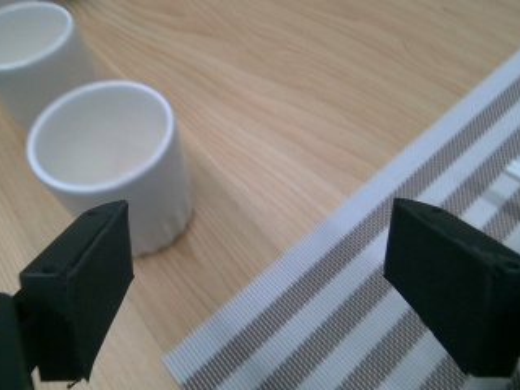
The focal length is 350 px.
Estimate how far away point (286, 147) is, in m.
0.227
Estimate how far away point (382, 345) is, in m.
0.161
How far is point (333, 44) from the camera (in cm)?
27.9
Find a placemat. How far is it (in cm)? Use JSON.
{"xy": [319, 329], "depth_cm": 16.7}
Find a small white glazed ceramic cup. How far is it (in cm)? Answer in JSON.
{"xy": [103, 150], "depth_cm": 18.0}
